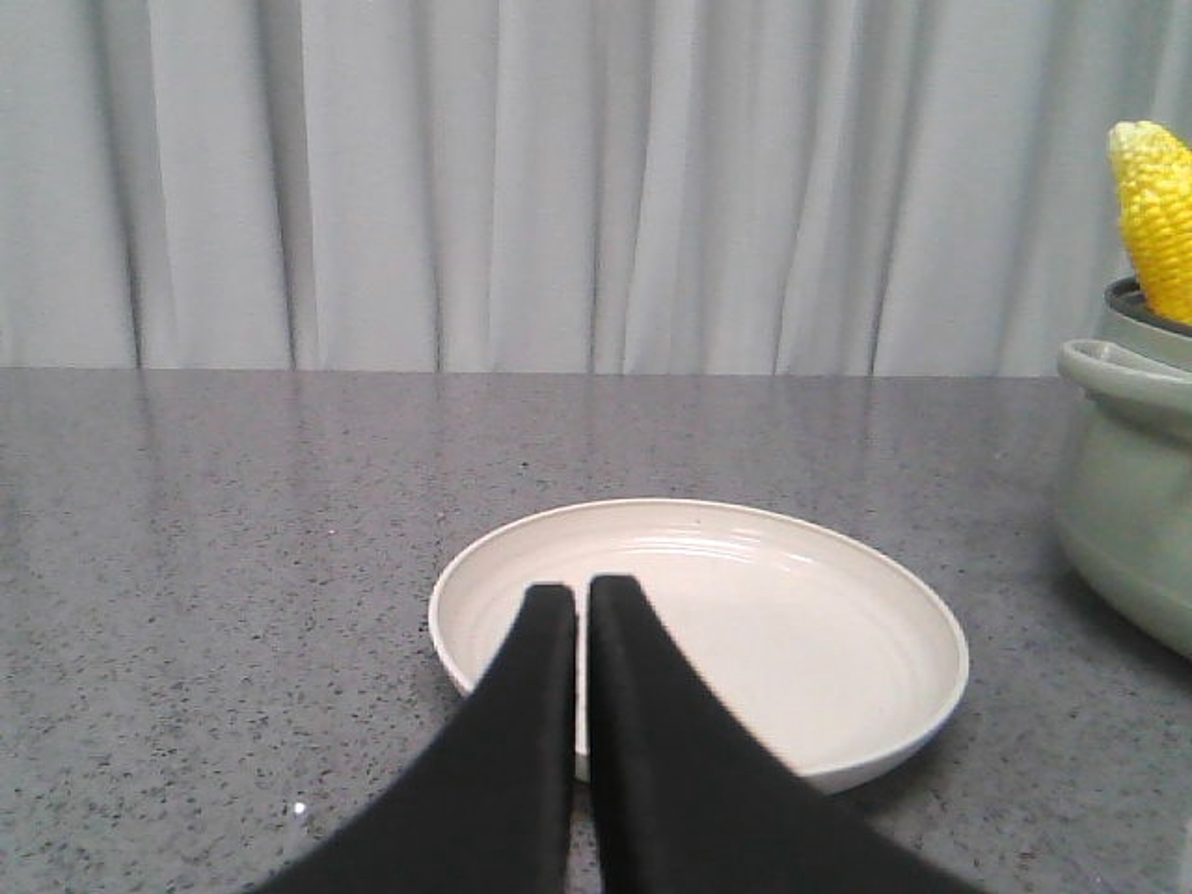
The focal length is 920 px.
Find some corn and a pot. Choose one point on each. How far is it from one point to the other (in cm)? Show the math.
Corn: pixel (1148, 157), depth ≈ 36.6 cm
Pot: pixel (1124, 492), depth ≈ 36.9 cm
Difference in the image plane ≈ 13.2 cm
Depth difference = 36.9 − 36.6 = 0.3 cm
Total distance = √(difference in the image plane² + depth difference²) = √(13.2² + 0.3²) = 13.2 cm
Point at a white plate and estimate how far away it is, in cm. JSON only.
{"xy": [829, 650], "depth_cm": 36.4}
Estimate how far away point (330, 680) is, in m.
0.353
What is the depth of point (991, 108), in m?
0.730
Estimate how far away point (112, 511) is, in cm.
49.9
